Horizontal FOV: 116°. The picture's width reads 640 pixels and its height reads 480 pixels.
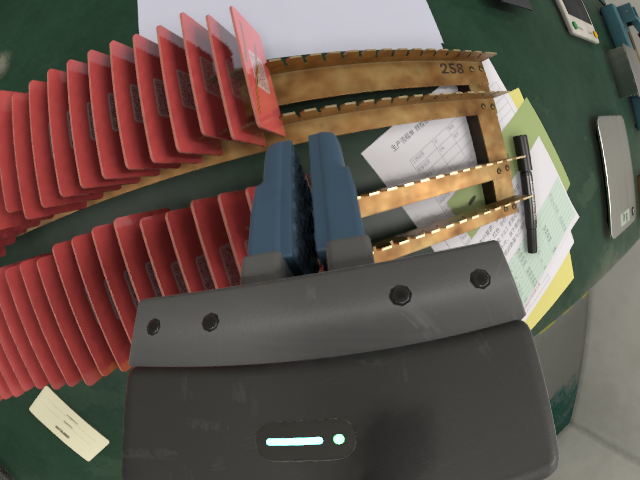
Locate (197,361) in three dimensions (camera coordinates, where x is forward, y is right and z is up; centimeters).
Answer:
(6.4, -2.8, -2.7)

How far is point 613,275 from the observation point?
54.57 inches

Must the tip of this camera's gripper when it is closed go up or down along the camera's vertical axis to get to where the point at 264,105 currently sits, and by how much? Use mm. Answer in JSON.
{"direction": "up", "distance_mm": 54}

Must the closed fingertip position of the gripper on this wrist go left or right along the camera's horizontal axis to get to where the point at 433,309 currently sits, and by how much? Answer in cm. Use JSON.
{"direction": "right", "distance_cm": 2.6}

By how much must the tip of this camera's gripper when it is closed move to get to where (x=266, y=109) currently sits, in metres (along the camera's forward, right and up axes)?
(0.052, -0.029, 0.052)

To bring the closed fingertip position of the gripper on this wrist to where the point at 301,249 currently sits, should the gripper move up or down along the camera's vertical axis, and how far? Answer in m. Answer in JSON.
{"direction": "down", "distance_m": 0.031}

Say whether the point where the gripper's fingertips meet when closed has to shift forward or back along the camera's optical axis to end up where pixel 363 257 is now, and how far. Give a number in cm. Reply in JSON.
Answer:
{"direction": "back", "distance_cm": 5.2}

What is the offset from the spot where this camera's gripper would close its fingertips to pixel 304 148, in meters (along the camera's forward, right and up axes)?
(0.123, -0.009, 0.047)

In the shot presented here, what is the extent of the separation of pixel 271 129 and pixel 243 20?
81 mm

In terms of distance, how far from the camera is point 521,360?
4.8 cm

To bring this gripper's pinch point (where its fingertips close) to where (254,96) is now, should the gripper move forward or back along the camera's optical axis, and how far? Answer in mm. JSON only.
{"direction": "forward", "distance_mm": 34}

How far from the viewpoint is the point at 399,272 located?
0.216 ft

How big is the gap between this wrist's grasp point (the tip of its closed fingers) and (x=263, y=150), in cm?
10.8

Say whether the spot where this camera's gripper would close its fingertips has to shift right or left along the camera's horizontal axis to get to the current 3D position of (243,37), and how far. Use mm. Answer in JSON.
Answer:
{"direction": "left", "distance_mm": 43}

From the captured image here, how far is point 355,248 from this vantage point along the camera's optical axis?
0.078 m

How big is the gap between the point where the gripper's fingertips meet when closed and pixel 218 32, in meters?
0.121

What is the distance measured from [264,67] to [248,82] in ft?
0.162

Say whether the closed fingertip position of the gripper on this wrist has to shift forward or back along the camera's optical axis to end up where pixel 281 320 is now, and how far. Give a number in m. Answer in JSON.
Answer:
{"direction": "back", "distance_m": 0.063}

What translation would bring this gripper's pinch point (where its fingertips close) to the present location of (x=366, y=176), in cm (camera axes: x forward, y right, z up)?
(13.9, 4.4, 2.7)

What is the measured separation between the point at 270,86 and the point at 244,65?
0.150 feet
